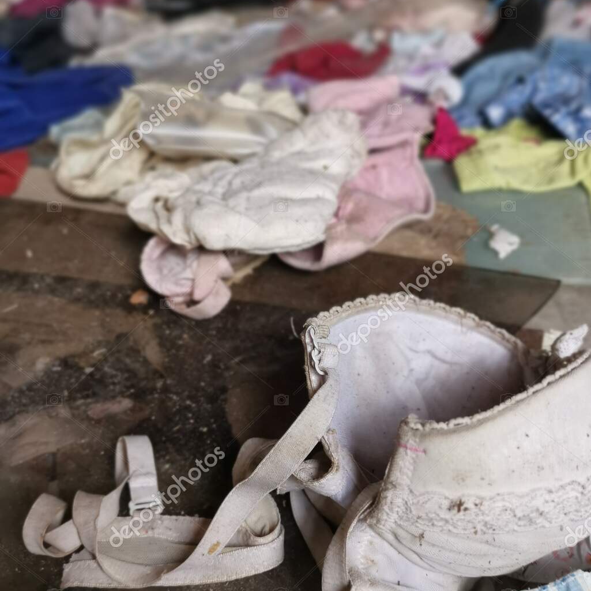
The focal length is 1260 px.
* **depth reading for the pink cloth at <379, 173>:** 1.83m
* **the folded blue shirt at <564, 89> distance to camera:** 1.96m
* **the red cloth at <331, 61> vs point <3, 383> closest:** point <3, 383>
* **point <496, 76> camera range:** 2.01m
